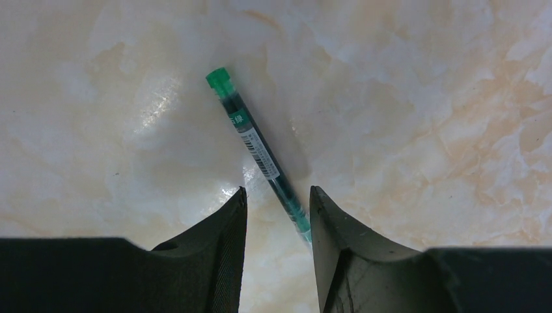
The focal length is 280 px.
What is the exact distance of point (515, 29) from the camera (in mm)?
140

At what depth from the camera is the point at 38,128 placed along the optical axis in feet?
0.403

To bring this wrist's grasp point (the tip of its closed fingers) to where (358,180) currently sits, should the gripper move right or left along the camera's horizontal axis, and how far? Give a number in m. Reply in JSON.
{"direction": "right", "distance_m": 0.046}

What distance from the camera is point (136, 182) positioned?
0.470ft

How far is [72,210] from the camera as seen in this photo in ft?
0.473

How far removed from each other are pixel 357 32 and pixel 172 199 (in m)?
0.125

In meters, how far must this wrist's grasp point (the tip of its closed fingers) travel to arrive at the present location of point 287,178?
0.012

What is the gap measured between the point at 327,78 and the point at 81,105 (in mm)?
111

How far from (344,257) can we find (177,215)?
114mm

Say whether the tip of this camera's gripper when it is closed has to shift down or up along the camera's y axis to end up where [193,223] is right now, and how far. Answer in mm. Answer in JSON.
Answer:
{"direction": "down", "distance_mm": 19}

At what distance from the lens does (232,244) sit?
0.297ft

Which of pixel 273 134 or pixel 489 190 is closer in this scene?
pixel 273 134

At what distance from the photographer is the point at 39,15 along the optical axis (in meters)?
0.104

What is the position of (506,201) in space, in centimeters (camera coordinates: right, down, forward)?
(16.4, 3.3, 20.2)

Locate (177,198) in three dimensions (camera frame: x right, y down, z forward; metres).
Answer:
(-0.056, 0.023, 0.152)

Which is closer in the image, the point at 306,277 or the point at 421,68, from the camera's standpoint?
the point at 421,68

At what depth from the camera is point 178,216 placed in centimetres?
15.7

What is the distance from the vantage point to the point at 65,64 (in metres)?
0.113

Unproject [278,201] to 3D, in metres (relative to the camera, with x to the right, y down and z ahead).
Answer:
(-0.001, 0.026, 0.164)

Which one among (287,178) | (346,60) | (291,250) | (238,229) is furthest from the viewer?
(291,250)

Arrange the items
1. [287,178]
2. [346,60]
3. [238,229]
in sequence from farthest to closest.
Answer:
[287,178], [346,60], [238,229]

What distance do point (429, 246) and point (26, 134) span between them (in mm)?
253

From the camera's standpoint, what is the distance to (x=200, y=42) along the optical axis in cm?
11.8

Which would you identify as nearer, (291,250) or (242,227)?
(242,227)

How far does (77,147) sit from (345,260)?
129mm

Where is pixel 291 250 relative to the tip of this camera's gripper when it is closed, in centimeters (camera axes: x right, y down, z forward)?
(0.7, 4.2, 3.7)

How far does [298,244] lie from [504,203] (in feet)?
0.507
